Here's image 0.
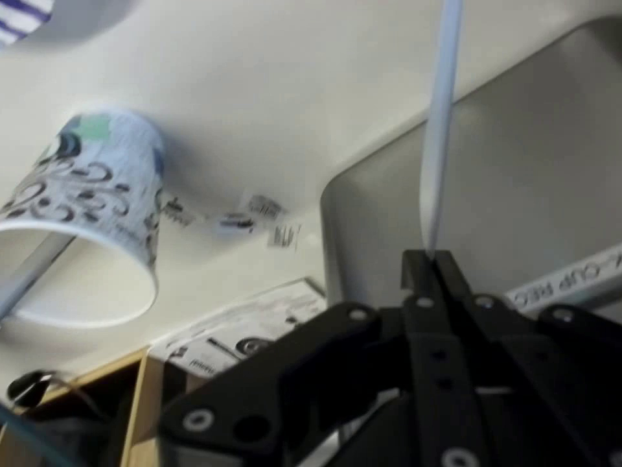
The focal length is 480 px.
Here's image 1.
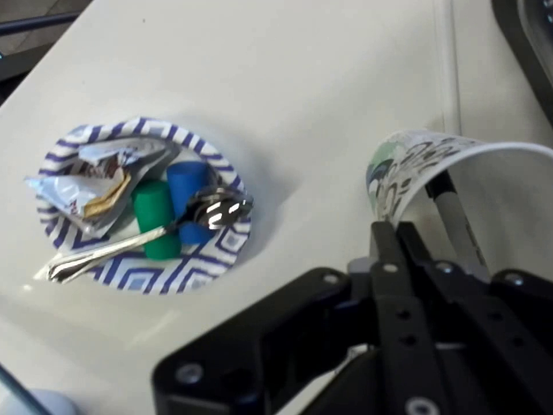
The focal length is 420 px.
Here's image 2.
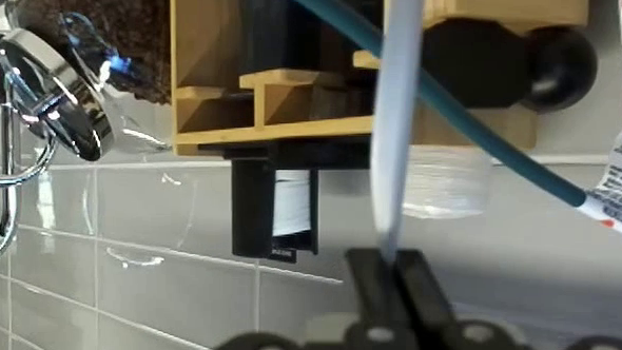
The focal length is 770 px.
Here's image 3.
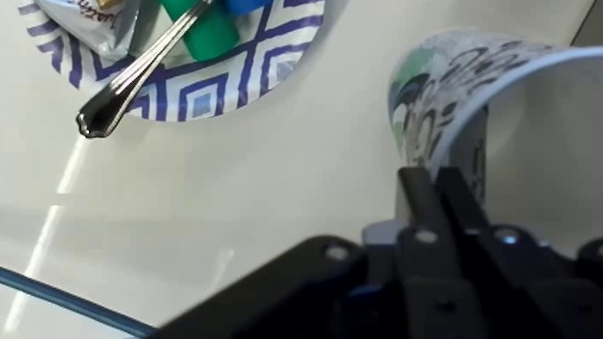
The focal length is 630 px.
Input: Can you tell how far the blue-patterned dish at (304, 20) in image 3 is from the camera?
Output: roughly 0.330 m
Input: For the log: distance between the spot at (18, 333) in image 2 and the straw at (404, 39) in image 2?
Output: roughly 1.322 m
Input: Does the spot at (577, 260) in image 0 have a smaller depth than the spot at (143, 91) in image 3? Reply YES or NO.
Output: YES
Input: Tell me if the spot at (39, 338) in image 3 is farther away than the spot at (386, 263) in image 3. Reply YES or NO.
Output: YES
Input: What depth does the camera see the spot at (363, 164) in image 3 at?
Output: roughly 0.432 m
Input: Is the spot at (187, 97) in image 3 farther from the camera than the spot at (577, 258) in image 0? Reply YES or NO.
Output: YES
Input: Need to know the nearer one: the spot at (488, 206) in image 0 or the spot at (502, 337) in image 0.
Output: the spot at (502, 337) in image 0
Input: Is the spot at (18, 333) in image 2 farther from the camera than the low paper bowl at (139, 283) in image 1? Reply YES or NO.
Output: YES
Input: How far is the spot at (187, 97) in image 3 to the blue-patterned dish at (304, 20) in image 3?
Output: roughly 0.075 m
